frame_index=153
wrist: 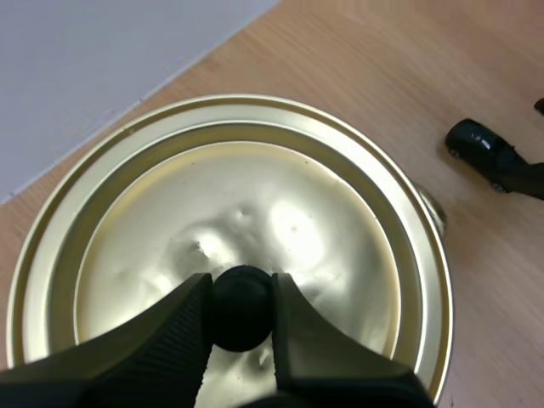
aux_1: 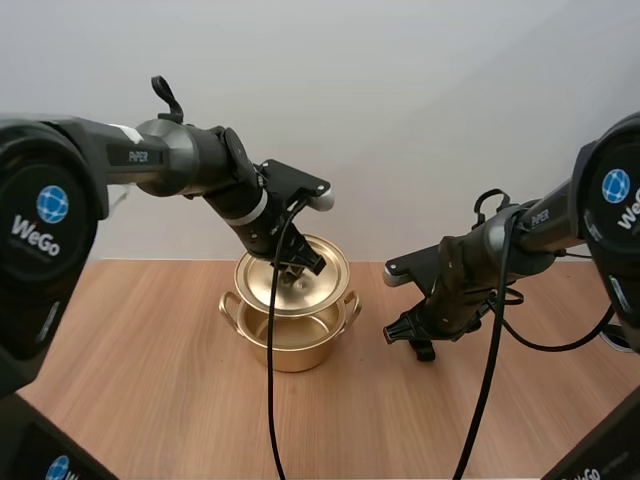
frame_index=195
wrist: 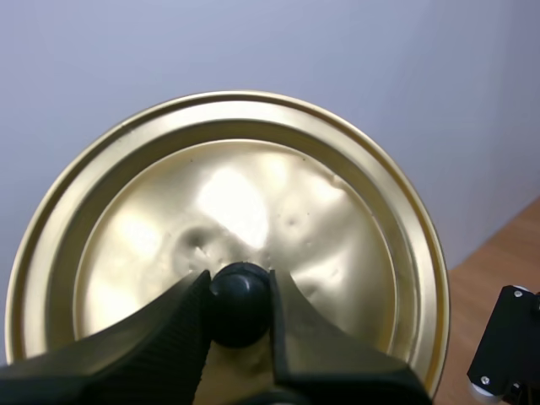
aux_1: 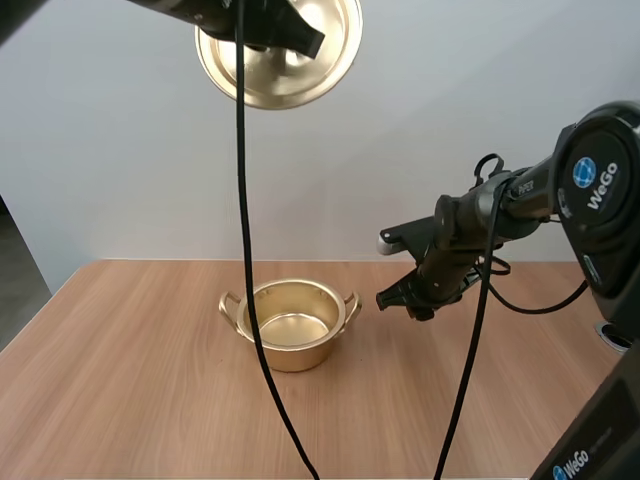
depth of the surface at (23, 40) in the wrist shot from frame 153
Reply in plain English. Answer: Looking through the camera, the surface at (23, 40) in the wrist shot from frame 153 is about 33.2 centimetres away.
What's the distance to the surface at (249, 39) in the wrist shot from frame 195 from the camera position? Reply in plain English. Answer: In camera coordinates, the surface at (249, 39) in the wrist shot from frame 195 has a depth of 33.0 centimetres.
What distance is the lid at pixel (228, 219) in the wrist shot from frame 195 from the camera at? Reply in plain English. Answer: Measured from the camera, the lid at pixel (228, 219) in the wrist shot from frame 195 is 15.9 centimetres away.
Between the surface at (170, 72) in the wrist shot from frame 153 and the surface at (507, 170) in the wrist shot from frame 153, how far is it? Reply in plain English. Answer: The straight-line distance between the surface at (507, 170) in the wrist shot from frame 153 and the surface at (170, 72) in the wrist shot from frame 153 is 29.8 centimetres.
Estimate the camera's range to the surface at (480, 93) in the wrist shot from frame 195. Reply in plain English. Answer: The surface at (480, 93) in the wrist shot from frame 195 lies at roughly 51.5 centimetres from the camera.
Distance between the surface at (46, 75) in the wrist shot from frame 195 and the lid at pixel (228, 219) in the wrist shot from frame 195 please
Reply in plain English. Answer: The Euclidean distance from the surface at (46, 75) in the wrist shot from frame 195 to the lid at pixel (228, 219) in the wrist shot from frame 195 measures 22.5 centimetres.
